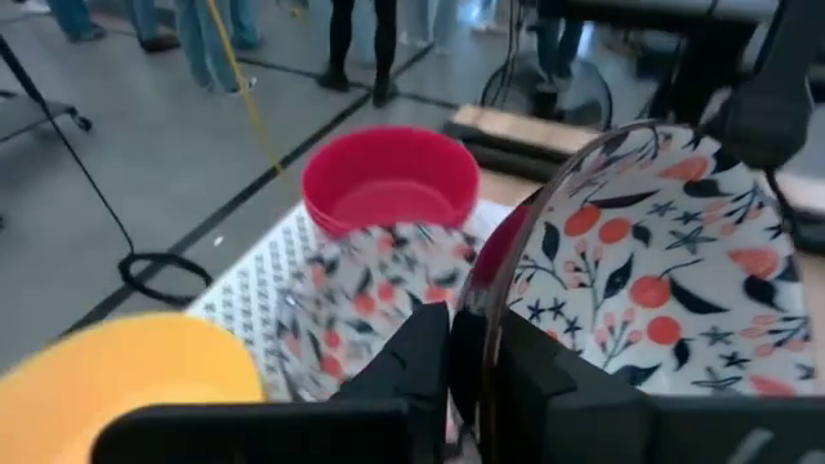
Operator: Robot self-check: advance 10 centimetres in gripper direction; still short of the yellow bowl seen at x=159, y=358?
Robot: no
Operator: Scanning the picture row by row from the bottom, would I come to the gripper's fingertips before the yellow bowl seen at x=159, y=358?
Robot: no
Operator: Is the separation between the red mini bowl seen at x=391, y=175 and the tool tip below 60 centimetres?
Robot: yes
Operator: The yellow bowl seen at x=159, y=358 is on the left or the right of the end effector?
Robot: left
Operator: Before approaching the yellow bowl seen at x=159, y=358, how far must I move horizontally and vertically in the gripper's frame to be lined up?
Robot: left: 13.7 centimetres; down: 7.1 centimetres
